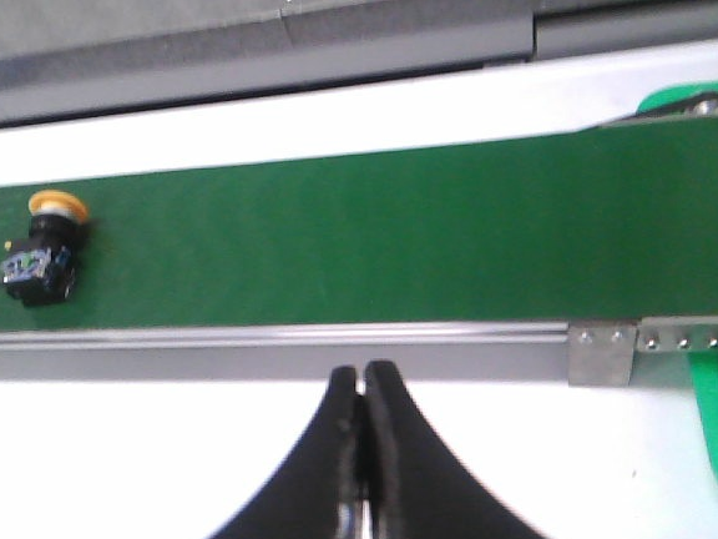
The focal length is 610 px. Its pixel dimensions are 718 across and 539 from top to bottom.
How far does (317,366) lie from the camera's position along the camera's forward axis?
16.86 inches

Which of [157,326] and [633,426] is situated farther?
[157,326]

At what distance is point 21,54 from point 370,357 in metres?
0.510

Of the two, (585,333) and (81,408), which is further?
(81,408)

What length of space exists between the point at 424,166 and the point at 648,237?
149 mm

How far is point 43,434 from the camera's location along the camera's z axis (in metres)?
0.444

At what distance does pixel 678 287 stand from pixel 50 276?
1.245 ft

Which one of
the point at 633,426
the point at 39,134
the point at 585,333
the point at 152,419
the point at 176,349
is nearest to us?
the point at 585,333

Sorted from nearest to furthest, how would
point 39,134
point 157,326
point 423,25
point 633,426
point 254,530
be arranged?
point 254,530 → point 633,426 → point 157,326 → point 423,25 → point 39,134

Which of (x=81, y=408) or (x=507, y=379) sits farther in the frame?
(x=81, y=408)

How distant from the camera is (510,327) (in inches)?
13.10

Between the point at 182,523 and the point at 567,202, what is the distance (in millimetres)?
304

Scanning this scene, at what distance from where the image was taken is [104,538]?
0.387 metres

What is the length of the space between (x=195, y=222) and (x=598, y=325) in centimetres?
27.5

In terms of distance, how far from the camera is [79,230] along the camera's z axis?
1.504ft

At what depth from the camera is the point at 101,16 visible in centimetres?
63.9

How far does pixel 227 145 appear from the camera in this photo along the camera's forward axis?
599mm

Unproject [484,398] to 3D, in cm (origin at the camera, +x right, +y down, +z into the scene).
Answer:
(7.7, 8.0, 38.4)

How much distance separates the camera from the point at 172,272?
0.412 metres

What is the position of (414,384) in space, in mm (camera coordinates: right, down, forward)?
(36, 75, 401)

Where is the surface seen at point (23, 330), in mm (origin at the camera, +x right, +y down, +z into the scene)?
(-221, 39, 409)

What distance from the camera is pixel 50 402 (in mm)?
460

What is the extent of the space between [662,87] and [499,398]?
31.6cm
